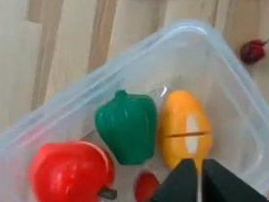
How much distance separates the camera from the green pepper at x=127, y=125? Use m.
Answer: 0.233 m
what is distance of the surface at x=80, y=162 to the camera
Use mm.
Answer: 224 mm
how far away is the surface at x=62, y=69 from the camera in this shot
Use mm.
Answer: 281 mm
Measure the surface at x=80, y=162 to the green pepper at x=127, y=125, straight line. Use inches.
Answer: 1.6 in
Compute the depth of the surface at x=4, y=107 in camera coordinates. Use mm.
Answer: 276 mm
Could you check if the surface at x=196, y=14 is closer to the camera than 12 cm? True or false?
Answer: false
